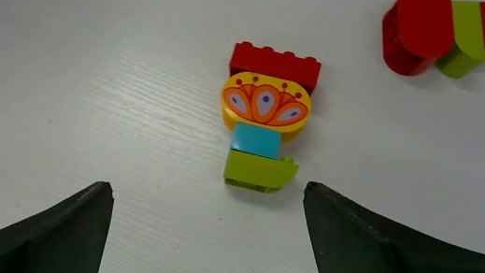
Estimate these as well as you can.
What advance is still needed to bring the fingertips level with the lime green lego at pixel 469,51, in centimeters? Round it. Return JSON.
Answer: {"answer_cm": 13}
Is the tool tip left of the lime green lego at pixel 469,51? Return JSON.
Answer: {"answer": true}
